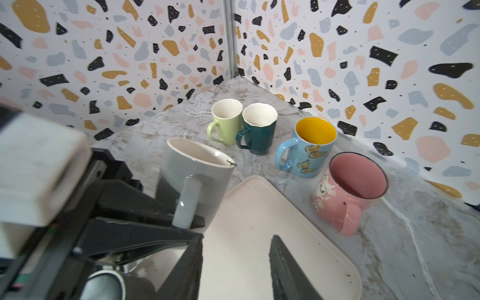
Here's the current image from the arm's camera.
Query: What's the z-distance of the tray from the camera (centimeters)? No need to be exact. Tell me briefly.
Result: Maybe 36 cm.
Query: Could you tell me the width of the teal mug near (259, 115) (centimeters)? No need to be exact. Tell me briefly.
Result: The teal mug near (259, 115): about 7 cm.
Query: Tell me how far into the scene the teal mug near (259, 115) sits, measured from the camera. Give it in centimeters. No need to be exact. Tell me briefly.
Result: 44 cm.
